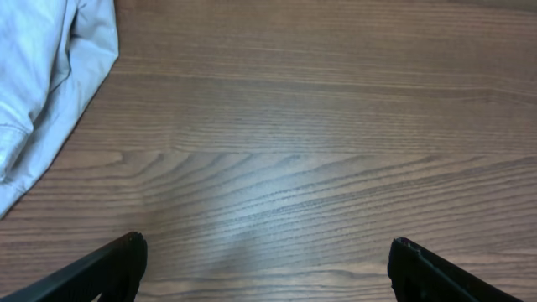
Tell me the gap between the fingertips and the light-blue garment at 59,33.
288 millimetres

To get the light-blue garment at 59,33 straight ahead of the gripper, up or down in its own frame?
up

